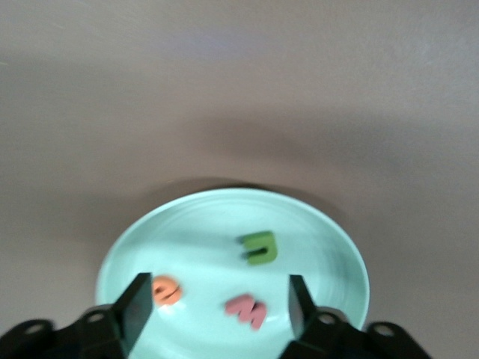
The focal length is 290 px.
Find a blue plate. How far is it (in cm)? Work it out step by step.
Location: (187, 239)
Edges: (99, 273), (366, 273)
Apparent size = 366 - 99 = 267 px
Real size ≈ 18.8 cm
Depth = focal length * real size / apparent size = 290 * 18.8 / 267 = 20.4 cm
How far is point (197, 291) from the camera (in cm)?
23.4
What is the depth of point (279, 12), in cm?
16.9
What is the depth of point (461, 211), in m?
0.22
